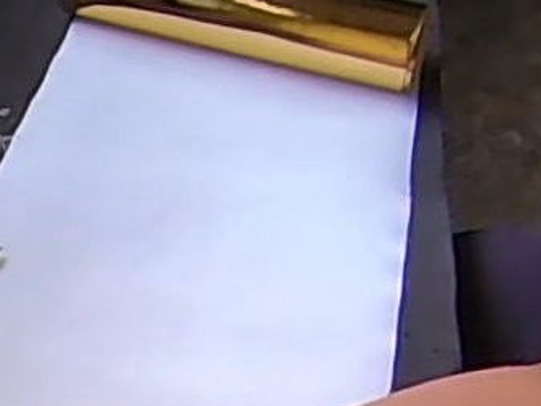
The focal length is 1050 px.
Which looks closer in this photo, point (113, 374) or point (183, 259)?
point (113, 374)

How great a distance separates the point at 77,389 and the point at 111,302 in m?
0.049

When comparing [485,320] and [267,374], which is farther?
[485,320]

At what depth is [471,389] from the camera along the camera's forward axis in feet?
1.317

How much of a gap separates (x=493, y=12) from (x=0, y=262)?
3.575ft

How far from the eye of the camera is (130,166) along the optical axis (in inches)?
21.06

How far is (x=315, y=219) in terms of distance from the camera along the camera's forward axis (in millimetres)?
530

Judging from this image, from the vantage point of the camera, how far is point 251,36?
60.1 centimetres

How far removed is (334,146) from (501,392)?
0.203 m

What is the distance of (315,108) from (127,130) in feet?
0.354

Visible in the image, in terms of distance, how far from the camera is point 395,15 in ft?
1.946

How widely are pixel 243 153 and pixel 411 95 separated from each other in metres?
0.107

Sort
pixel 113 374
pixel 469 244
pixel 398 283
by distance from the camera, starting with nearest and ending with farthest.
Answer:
pixel 113 374
pixel 398 283
pixel 469 244

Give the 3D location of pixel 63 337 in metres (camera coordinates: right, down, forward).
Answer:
(-0.092, 0.060, 0.462)

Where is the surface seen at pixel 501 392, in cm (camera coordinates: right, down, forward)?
(8.4, 6.9, 39.7)

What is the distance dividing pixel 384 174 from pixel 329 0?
0.110 m

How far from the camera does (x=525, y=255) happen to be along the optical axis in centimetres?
54.8

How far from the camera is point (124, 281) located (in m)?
0.490

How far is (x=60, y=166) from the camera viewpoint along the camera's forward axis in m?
0.526

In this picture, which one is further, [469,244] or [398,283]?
[469,244]

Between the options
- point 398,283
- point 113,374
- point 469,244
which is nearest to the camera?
point 113,374

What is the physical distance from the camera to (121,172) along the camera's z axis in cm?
53.1

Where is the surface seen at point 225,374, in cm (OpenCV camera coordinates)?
(-2.0, 7.4, 45.9)
